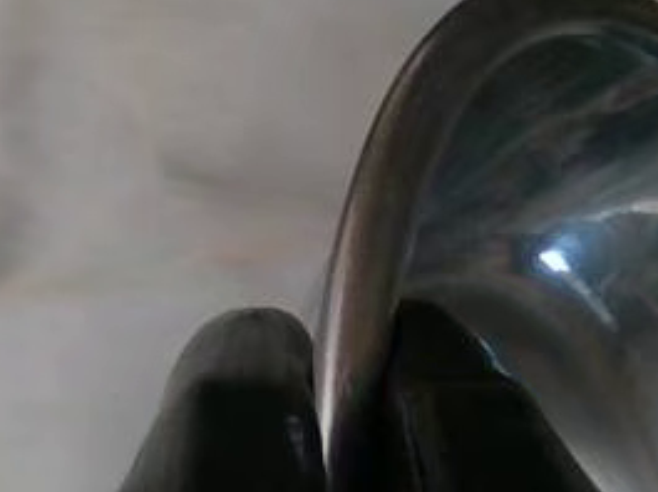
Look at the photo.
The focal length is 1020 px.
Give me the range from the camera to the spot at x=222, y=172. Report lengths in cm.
Approximately 74.1cm
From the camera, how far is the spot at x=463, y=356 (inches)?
Approximately 3.2in
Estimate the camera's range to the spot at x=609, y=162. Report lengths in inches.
Approximately 7.1in
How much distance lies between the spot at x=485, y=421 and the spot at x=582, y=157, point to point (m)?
Approximately 0.112m
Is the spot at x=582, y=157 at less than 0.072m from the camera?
No
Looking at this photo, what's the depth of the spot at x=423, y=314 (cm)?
Approximately 8.9cm
